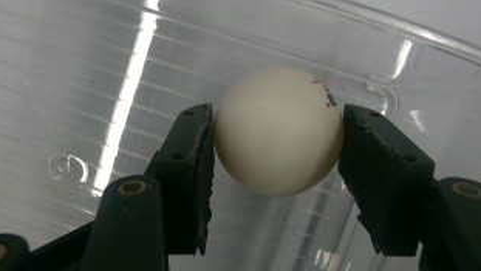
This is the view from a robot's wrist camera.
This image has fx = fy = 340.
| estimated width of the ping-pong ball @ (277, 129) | 3.3 centimetres. |
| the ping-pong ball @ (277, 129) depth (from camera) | 7.9 centimetres. |
